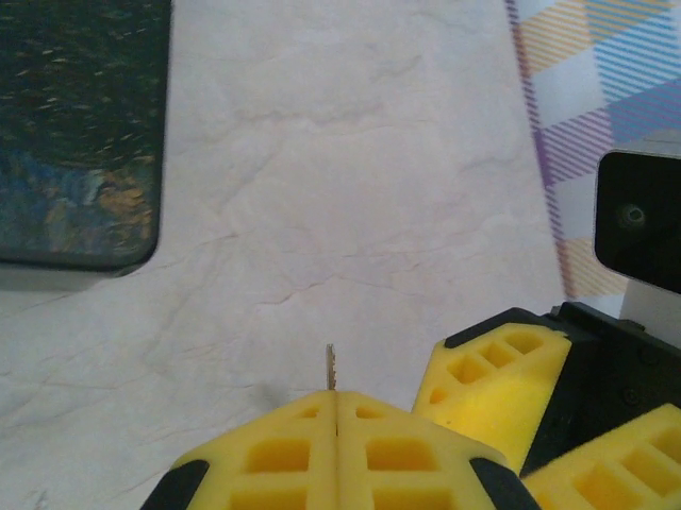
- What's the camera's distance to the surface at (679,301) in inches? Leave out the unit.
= 5.4
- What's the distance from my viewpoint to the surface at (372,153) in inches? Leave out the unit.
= 14.0
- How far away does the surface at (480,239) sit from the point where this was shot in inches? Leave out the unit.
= 17.6
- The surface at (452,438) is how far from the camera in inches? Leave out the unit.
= 2.7
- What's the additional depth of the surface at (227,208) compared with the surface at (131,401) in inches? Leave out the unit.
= 2.0
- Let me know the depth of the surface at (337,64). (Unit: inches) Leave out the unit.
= 13.6
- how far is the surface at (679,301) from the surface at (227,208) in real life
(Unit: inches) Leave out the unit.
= 8.8
